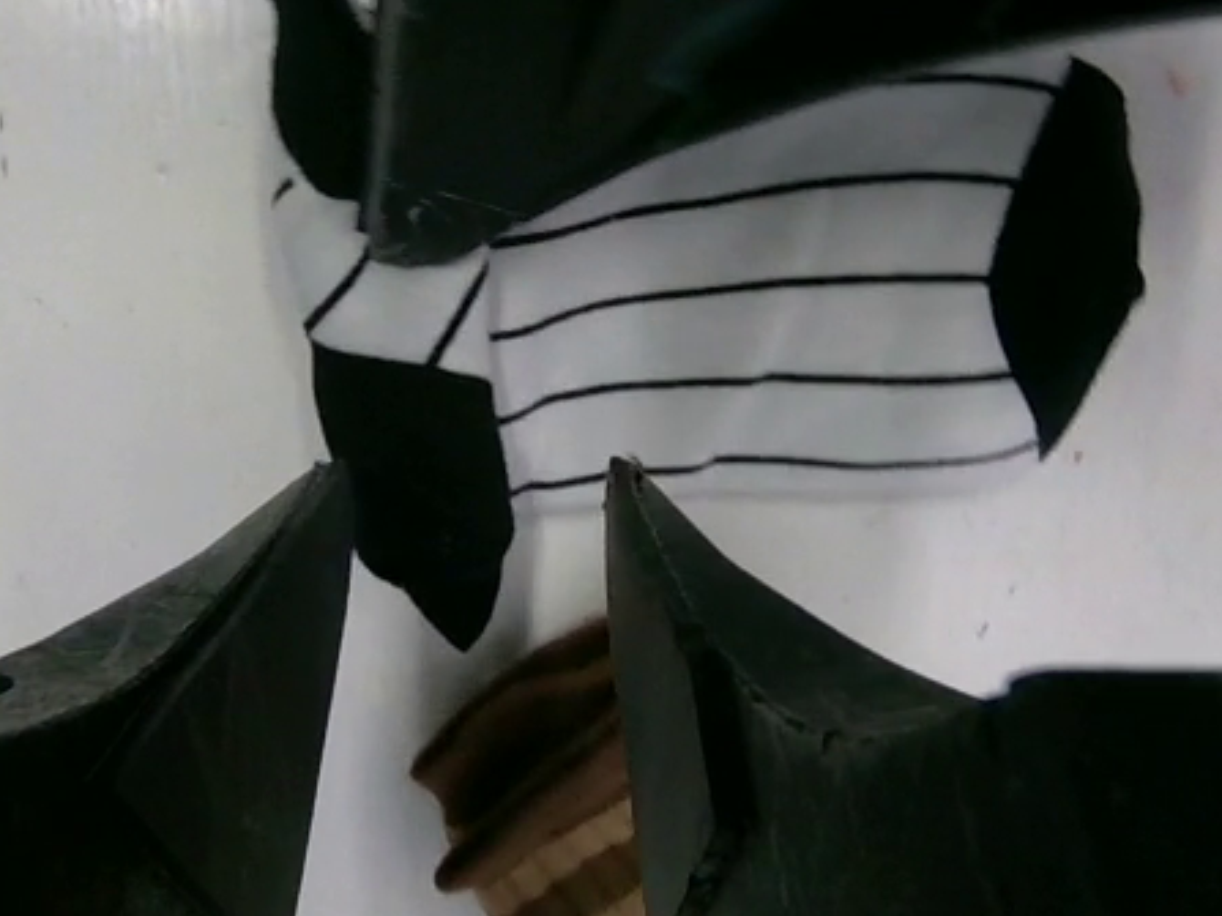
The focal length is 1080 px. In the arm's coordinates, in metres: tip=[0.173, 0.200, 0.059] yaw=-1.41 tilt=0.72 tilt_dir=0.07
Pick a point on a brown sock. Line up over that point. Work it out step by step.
Brown sock: at (545, 829)
Spot straight below the gripper: (469, 457)
Error right in the image ~ 0.014 m
Error up in the image ~ -0.074 m
Image right, in the arm's axes = (cos(yaw), sin(yaw)) = (cos(-1.41), sin(-1.41)) = (0.160, -0.987)
Image up, in the arm's axes = (-sin(yaw), cos(yaw)) = (0.987, 0.160)
Move = error right * image right + error up * image up = 0.014 * (0.160, -0.987) + (-0.074) * (0.987, 0.160) = (-0.071, -0.026) m
Goal = tip + move = (0.173, 0.200) + (-0.071, -0.026) = (0.102, 0.174) m
Length of the move = sqrt((-0.071)**2 + (-0.026)**2) = 0.076 m
Already lined up (within 0.02 m)? 0.076 >= 0.02, so no
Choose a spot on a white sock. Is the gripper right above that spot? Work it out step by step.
White sock: at (791, 296)
Spot straight below the gripper: (469, 457)
Error right in the image ~ 0.061 m
Error up in the image ~ 0.021 m
Image right, in the arm's axes = (cos(yaw), sin(yaw)) = (cos(-1.41), sin(-1.41)) = (0.160, -0.987)
Image up, in the arm's axes = (-sin(yaw), cos(yaw)) = (0.987, 0.160)
Move = error right * image right + error up * image up = 0.061 * (0.160, -0.987) + 0.021 * (0.987, 0.160) = (0.030, -0.057) m
Goal = tip + move = (0.173, 0.200) + (0.030, -0.057) = (0.203, 0.143) m
Length of the move = sqrt(0.030**2 + (-0.057)**2) = 0.064 m
Lined up (within 0.02 m)? 0.064 >= 0.02, so no
